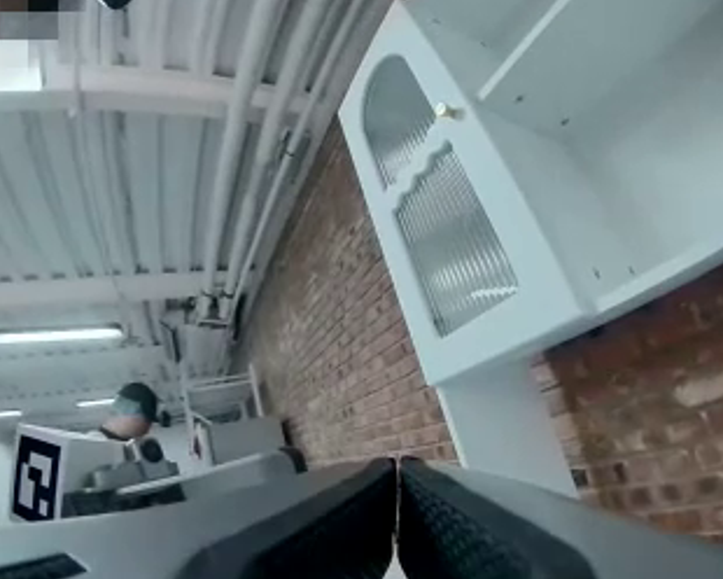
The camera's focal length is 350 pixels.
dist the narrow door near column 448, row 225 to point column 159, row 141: 198 centimeters
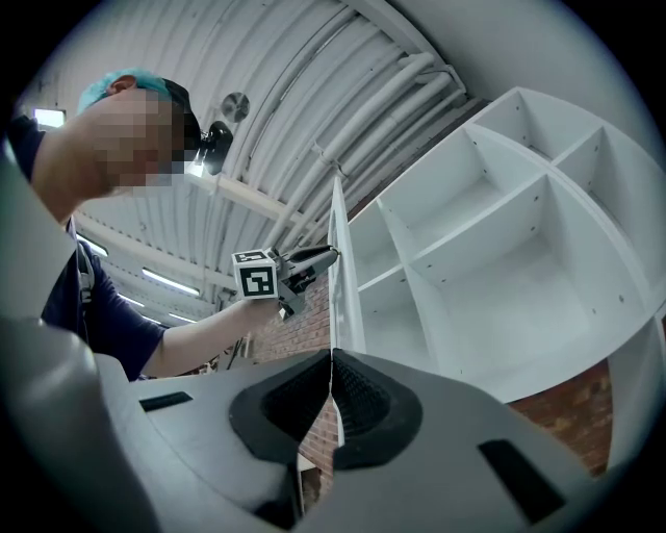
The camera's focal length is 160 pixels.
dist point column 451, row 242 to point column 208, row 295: 466 centimeters
